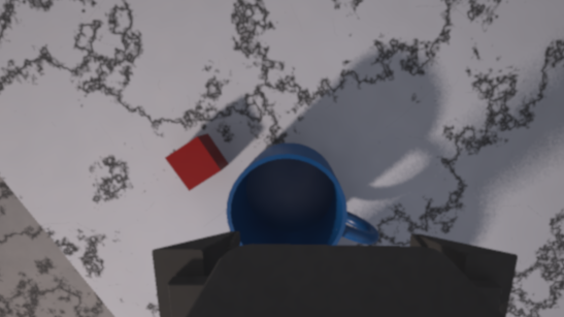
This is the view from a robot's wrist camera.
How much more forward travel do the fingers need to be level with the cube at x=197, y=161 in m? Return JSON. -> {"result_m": 0.109}
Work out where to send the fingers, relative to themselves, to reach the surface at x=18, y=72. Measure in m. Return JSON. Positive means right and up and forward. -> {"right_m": -0.251, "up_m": 0.093, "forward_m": 0.138}
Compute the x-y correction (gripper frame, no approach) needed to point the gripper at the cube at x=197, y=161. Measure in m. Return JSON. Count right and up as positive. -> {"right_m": -0.097, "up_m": 0.023}
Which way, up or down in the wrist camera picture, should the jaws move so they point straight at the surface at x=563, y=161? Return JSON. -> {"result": "up"}
